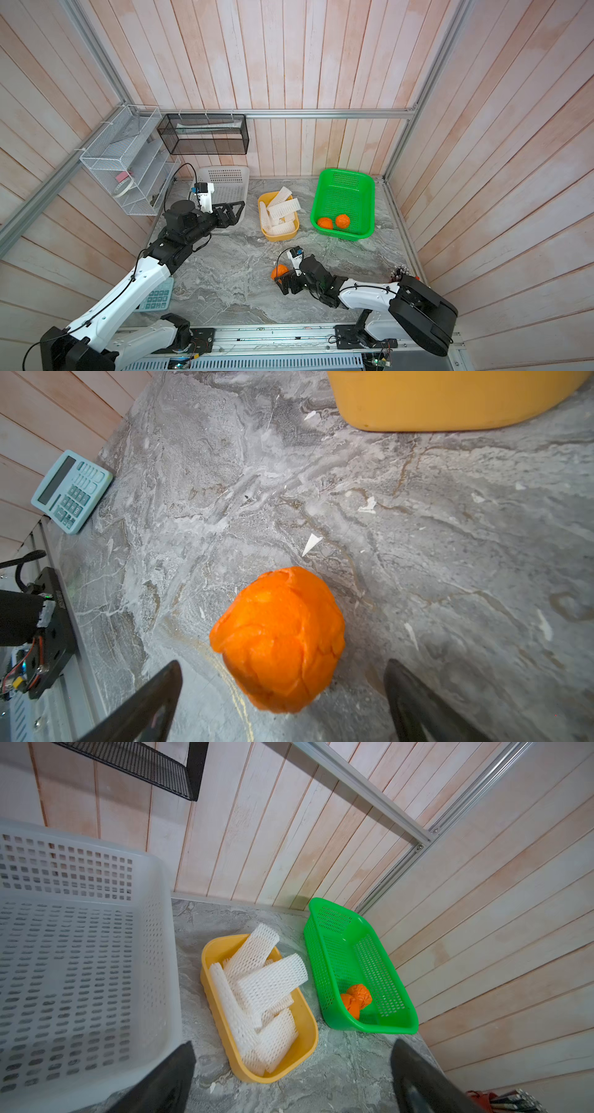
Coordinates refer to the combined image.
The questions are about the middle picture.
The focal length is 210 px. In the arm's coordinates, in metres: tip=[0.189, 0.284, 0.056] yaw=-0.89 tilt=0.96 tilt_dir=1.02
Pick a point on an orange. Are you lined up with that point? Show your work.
Orange: pixel (279, 640)
Spot straight below the gripper: (286, 672)
Error right in the picture ≈ 0.005 m (measured parallel to the ground, though from here the point appears left of the landing spot)
Error up in the picture ≈ 0.011 m
Picture right, in the arm's axes = (cos(yaw), sin(yaw)) = (cos(-0.89), sin(-0.89)) = (0.629, -0.777)
Picture up, in the arm's axes = (-sin(yaw), cos(yaw)) = (0.777, 0.629)
Move = error right × picture right + error up × picture up = 0.005 × (0.629, -0.777) + 0.011 × (0.777, 0.629) = (0.012, 0.003) m
New position = tip + move = (0.189, 0.284) + (0.012, 0.003) = (0.201, 0.287) m
Length of the move = √(0.012² + 0.003²) = 0.012 m
Lined up (within 0.02 m)? 0.012 < 0.02, so yes
